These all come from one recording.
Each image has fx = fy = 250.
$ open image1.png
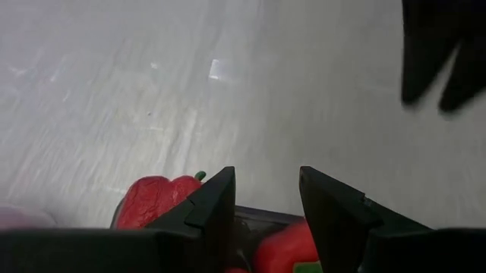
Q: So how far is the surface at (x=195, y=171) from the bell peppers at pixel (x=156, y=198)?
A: About 121 millimetres
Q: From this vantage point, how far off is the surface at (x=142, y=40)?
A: About 309 millimetres
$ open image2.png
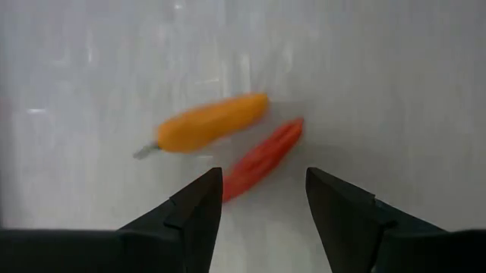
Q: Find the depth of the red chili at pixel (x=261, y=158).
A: About 116 millimetres
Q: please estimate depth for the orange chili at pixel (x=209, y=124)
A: About 116 millimetres
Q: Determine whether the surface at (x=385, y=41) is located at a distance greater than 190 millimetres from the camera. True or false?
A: False
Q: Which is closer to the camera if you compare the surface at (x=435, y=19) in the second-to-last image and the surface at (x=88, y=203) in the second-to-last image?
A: The surface at (x=435, y=19) in the second-to-last image
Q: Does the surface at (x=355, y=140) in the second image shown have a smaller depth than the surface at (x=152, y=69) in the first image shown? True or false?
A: True
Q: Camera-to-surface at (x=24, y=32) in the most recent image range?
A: About 134 millimetres
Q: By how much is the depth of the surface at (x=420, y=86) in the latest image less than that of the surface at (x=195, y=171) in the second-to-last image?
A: 154 millimetres
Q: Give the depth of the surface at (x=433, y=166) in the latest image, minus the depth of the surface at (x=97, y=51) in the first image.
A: -183 millimetres
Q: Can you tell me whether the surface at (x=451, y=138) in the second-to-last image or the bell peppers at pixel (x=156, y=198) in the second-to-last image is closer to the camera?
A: The bell peppers at pixel (x=156, y=198) in the second-to-last image
